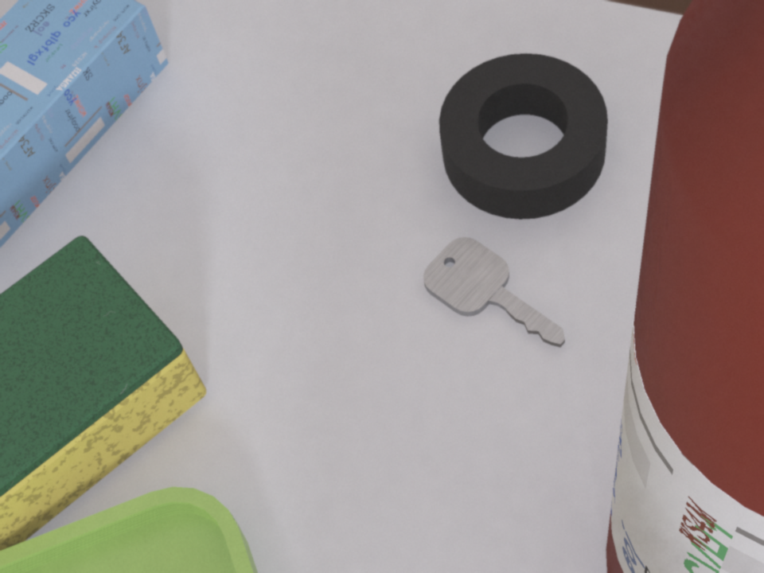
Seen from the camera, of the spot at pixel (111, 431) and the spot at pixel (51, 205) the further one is the spot at pixel (51, 205).
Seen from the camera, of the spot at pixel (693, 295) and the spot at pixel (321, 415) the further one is the spot at pixel (321, 415).
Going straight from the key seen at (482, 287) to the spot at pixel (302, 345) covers 6.5 cm.
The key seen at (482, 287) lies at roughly 44.9 cm from the camera.
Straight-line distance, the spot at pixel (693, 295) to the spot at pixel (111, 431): 25.4 cm.
